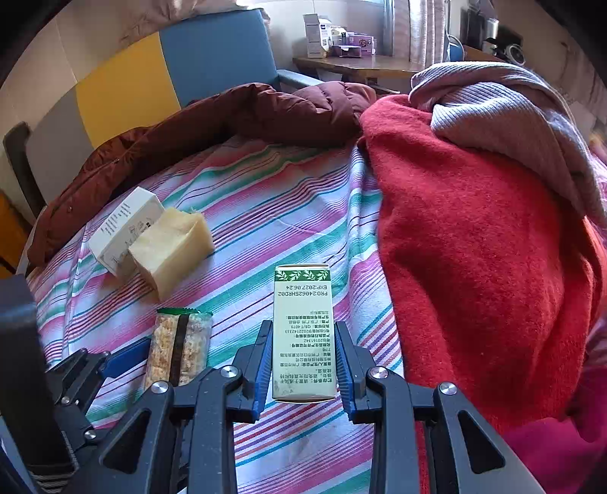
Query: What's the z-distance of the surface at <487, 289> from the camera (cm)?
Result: 12.0 cm
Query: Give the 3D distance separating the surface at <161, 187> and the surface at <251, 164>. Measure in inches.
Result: 5.7 in
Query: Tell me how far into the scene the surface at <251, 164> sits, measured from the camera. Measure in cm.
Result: 29.0 cm
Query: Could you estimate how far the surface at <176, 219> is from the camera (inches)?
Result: 7.7 in
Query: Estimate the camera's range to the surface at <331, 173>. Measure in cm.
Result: 26.4 cm
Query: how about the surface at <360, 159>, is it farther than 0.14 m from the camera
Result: yep
